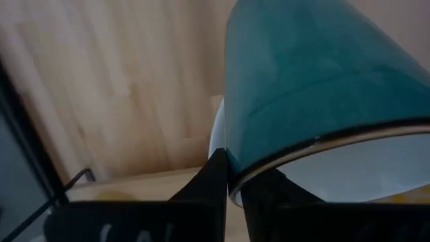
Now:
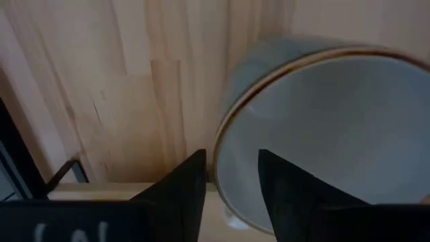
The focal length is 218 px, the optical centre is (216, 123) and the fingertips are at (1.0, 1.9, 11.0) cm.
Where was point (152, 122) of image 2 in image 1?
[138, 130]
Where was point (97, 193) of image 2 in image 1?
[108, 189]
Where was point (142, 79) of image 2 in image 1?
[126, 98]
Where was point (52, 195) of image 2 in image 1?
[70, 192]
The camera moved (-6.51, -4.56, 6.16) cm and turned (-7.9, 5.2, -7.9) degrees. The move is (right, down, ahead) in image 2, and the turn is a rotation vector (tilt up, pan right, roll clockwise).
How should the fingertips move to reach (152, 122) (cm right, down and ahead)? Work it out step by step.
Match in image 1: (138, 130)
Lens distortion: small
Without the rotation = (138, 130) rotated by (7.9, -5.2, 7.9) degrees = (116, 87)
Disparity in x = 116 - 152 = -36 px
Pixels from centre = 116 - 216 = -100 px
Depth = (focal length * move right - pixels from centre * move ahead) / disparity = (218 * (-6.51) - (-100) * 6.16) / (-36) = (-1419.18 - (-616)) / (-36) = -803.18 / (-36) = 22.3 cm
Right of the camera = (x - centre x) * depth / focal length = (152 - 216) * 22.3 / 218 = -6.5 cm
Down from the camera = (y - centre y) * depth / focal length = (122 - 123) * 22.3 / 218 = -0.1 cm
Offset = (right, down, depth) - fingertips = (-6.5, -0.1, 22.3) - (1.0, 1.9, 11.0) = (-7.5, -2.0, 11.3) cm
If I closed now, would that point be between the fingertips? no
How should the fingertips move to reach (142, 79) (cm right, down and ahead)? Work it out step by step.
Match in image 1: (126, 98)
Lens distortion: small
Without the rotation = (126, 98) rotated by (7.9, -5.2, 7.9) degrees = (106, 50)
Disparity in x = 106 - 142 = -36 px
Pixels from centre = 106 - 216 = -110 px
Depth = (focal length * move right - pixels from centre * move ahead) / disparity = (218 * (-6.51) - (-110) * 6.16) / (-36) = (-1419.18 - (-677.6)) / (-36) = -741.58 / (-36) = 20.6 cm
Right of the camera = (x - centre x) * depth / focal length = (142 - 216) * 20.6 / 218 = -7.0 cm
Down from the camera = (y - centre y) * depth / focal length = (79 - 123) * 20.6 / 218 = -4.2 cm
Offset = (right, down, depth) - fingertips = (-7.0, -4.2, 20.6) - (1.0, 1.9, 11.0) = (-8.0, -6.1, 9.6) cm
If I closed now, would that point be between the fingertips? no
